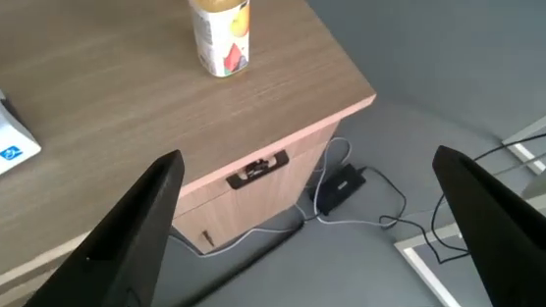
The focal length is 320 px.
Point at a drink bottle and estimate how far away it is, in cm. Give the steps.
Position in the image: (222, 33)
Edges: (195, 38), (248, 38)
Size in the image = 248 − 195 = 53 px
Physical size ≈ 6.4 cm
Distance from the camera = focal length × physical size ÷ size in the image = 320 × 6.4 ÷ 53 = 38.6 cm
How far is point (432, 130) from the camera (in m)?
1.38
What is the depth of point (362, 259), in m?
1.13
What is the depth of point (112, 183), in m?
0.38
